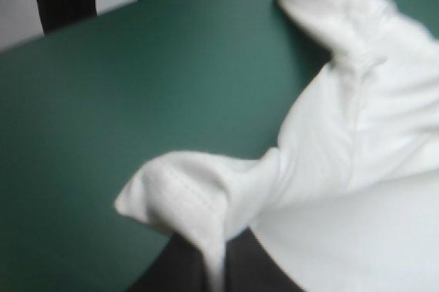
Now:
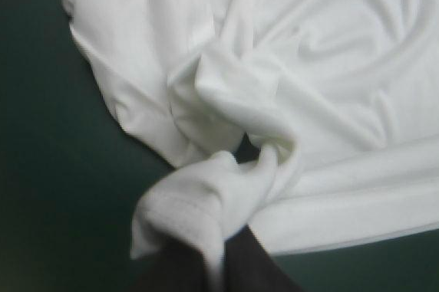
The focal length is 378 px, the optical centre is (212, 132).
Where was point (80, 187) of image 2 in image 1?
[79, 289]
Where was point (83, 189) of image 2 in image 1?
[81, 291]
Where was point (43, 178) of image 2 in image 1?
[50, 288]
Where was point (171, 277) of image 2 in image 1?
on the gripper
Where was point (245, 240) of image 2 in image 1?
on the gripper
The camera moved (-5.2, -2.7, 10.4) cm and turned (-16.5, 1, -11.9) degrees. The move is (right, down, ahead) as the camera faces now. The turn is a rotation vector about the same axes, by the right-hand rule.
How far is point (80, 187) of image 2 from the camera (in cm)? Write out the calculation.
Match in image 1: (79, 289)
Lens distortion: small
With the camera's turn undone = (79, 289) rotated by (16.5, -1, 11.9) degrees = (63, 145)
Shift in y = 145 - 187 = -42 px
Pixels from centre = 145 - 132 = 13 px
Depth = (focal length × move down - pixels from centre × move ahead) / shift = (378 × (-2.7) - 13 × 10.4) / (-42) = (-1020.6 - 135.2) / (-42) = -1155.8 / (-42) = 27.5 cm
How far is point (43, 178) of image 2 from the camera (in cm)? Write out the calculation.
Match in image 1: (50, 288)
Lens distortion: small
With the camera's turn undone = (50, 288) rotated by (16.5, -1, 11.9) degrees = (36, 138)
Shift in y = 138 - 178 = -40 px
Pixels from centre = 138 - 132 = 6 px
Depth = (focal length × move down - pixels from centre × move ahead) / shift = (378 × (-2.7) - 6 × 10.4) / (-40) = (-1020.6 - 62.4) / (-40) = -1083 / (-40) = 27.1 cm
